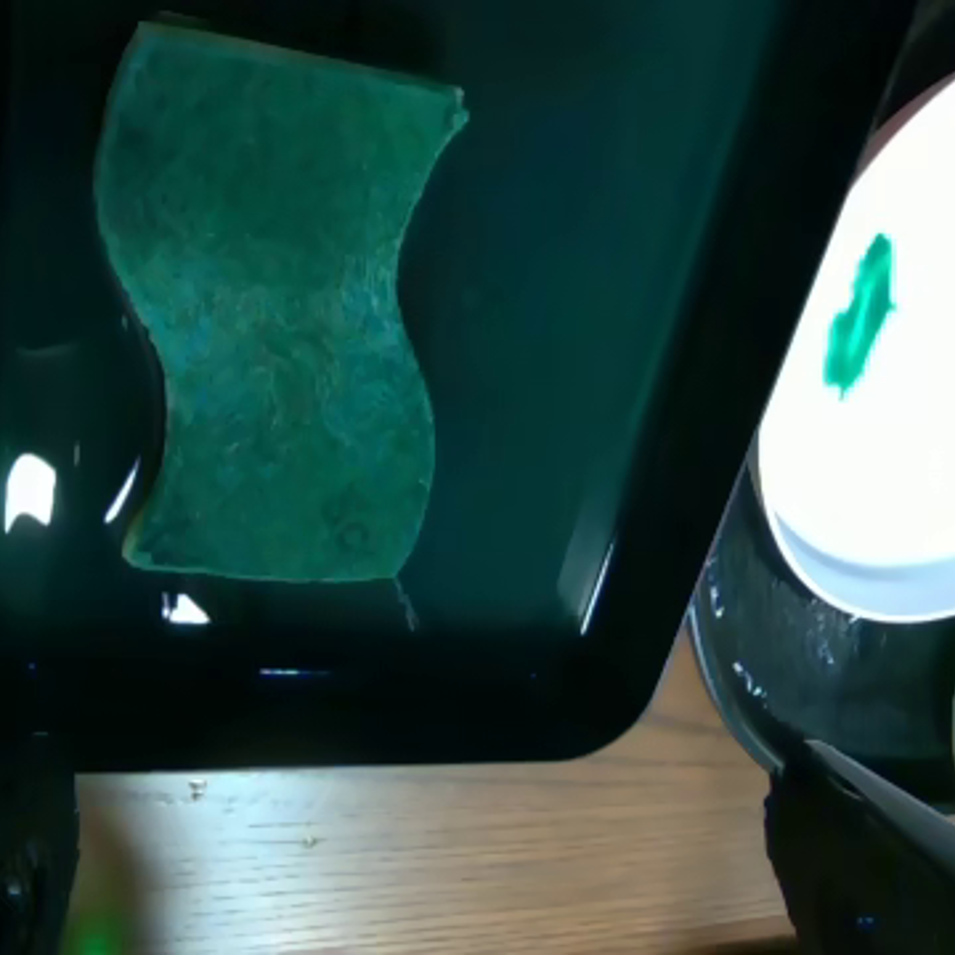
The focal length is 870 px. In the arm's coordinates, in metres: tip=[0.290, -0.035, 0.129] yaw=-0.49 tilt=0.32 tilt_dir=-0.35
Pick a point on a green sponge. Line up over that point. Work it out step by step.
Green sponge: at (274, 144)
Going straight down, the gripper lands at: (266, 437)
Error right in the image ≈ 0.005 m
Error up in the image ≈ 0.061 m
Image right, in the arm's axes = (cos(yaw), sin(yaw)) = (cos(-0.49), sin(-0.49)) = (0.882, -0.471)
Image up, in the arm's axes = (-sin(yaw), cos(yaw)) = (0.471, 0.882)
Move = error right × image right + error up × image up = 0.005 × (0.882, -0.471) + 0.061 × (0.471, 0.882) = (0.033, 0.051) m
Goal = tip + move = (0.290, -0.035) + (0.033, 0.051) = (0.323, 0.016) m
Length of the move = √(0.033² + 0.051²) = 0.061 m
Lined up before the move (within 0.02 m)? 0.061 ≥ 0.02, so no
